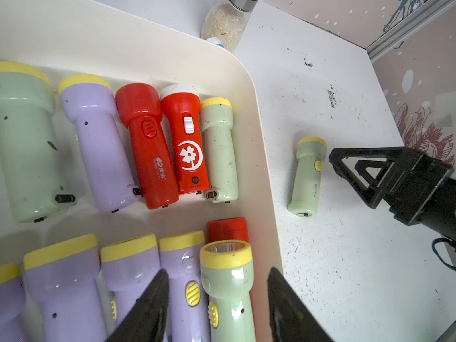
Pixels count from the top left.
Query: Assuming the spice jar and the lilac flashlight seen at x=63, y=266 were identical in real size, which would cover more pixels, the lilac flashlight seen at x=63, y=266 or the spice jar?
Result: the lilac flashlight
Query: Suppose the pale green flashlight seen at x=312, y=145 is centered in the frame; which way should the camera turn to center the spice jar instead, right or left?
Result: left
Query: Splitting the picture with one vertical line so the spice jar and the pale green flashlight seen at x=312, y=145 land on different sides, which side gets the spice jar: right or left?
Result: left
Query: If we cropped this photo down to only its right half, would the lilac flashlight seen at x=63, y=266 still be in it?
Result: no
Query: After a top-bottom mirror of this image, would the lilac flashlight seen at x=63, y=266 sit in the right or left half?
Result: left
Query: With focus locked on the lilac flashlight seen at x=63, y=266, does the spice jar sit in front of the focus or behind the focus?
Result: behind the focus
